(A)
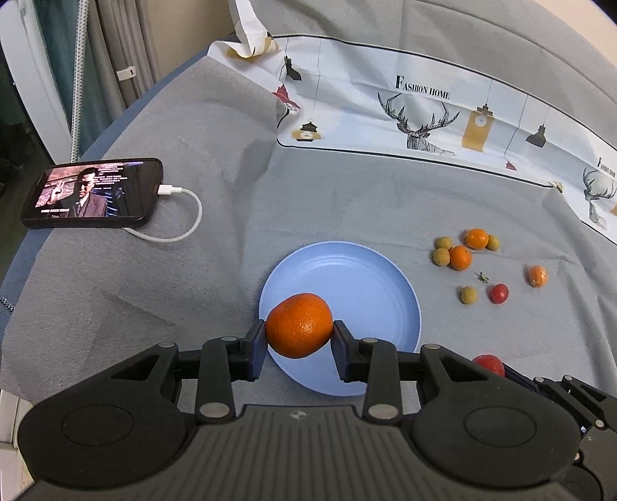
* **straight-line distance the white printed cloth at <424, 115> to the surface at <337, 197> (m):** 0.31
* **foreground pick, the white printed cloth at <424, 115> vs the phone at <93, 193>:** phone
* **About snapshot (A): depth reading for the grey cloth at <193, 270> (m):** 0.27
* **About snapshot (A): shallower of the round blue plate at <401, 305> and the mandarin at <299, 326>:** mandarin
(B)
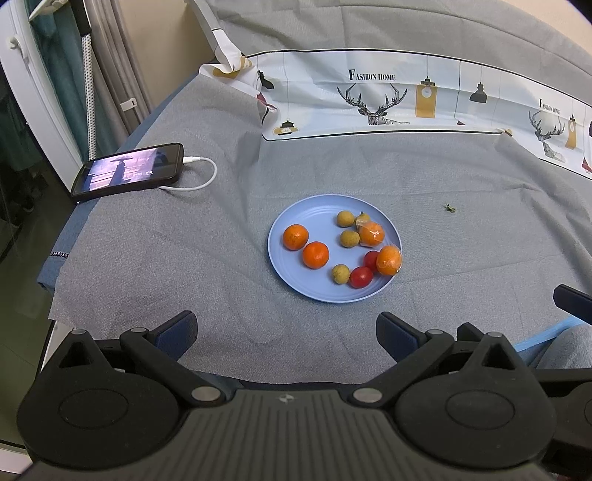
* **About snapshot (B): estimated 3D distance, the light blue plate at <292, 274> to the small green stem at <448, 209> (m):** 0.32
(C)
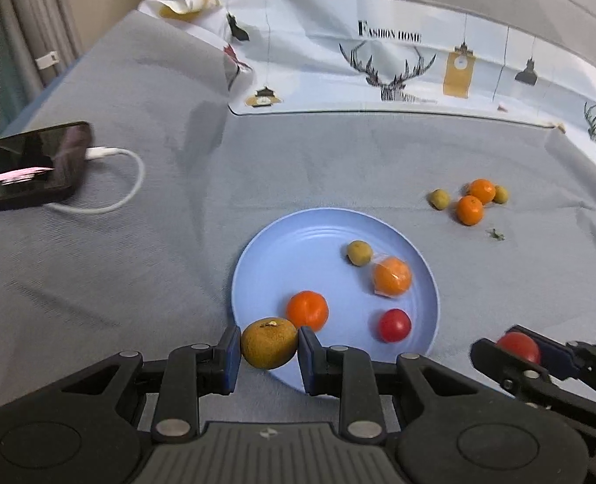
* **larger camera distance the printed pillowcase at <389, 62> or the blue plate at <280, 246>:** printed pillowcase
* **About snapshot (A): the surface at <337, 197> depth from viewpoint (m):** 0.45
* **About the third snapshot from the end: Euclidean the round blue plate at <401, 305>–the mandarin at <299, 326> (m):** 0.26
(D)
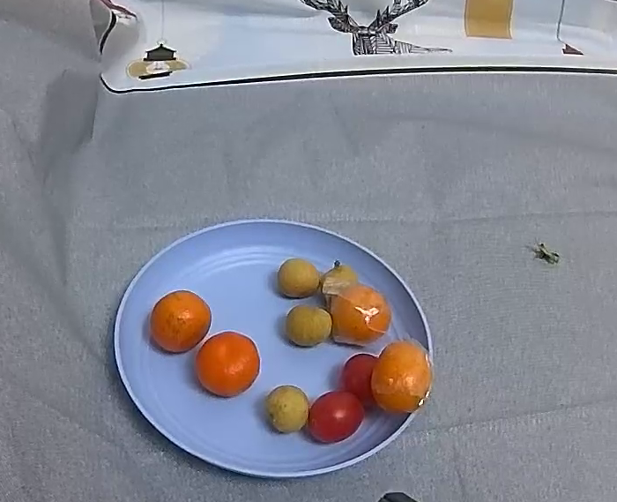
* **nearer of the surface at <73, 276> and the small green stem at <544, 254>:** surface at <73, 276>
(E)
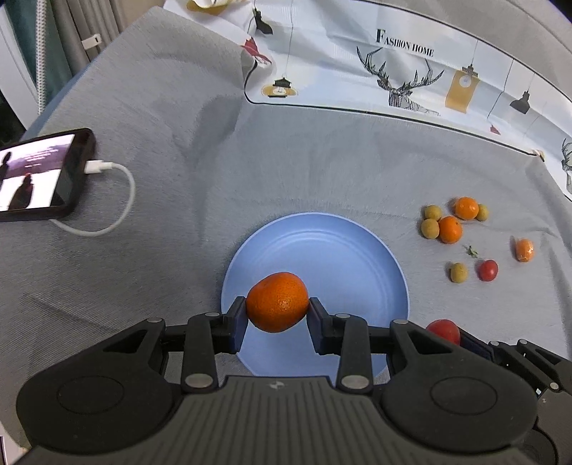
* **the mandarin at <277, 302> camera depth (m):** 0.13
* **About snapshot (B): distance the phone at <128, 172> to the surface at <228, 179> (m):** 0.16
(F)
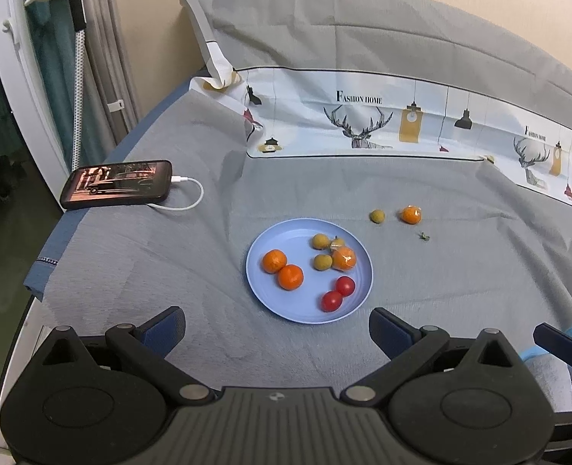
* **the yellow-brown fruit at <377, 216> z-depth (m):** 0.53
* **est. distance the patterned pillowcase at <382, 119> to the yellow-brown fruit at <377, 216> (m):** 0.33
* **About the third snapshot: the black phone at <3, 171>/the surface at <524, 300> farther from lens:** surface at <524, 300>
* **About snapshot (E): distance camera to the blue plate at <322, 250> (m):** 0.30
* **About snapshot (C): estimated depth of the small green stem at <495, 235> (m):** 0.38
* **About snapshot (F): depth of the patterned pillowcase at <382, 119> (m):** 0.69
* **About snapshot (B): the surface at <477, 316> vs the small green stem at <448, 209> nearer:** surface at <477, 316>
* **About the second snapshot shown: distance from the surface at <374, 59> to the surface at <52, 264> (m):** 0.76
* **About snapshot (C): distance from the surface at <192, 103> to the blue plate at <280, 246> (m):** 0.19
